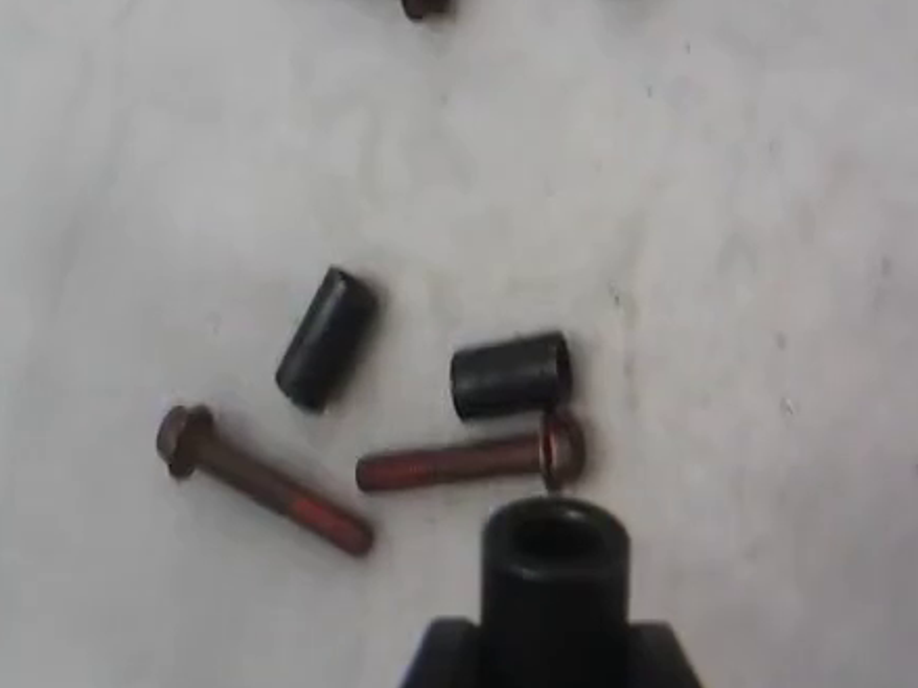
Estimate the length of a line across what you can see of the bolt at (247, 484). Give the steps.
Physical size ≈ 6.7 cm
Edges: (162, 423), (339, 549)
Size in pixels = sqrt((339 - 162)^2 + (549 - 423)^2) = 217 px
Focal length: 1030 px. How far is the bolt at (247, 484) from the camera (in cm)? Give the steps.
Depth = focal length * physical size / size in pixels = 1030 * 6.7 / 217 = 31.8 cm
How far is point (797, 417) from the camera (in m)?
0.259
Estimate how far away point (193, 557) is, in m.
0.316
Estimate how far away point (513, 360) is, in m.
0.271
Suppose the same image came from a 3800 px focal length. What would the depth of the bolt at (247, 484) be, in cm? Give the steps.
Depth = focal length * physical size / size in pixels = 3800 * 6.7 / 217 = 117.3 cm
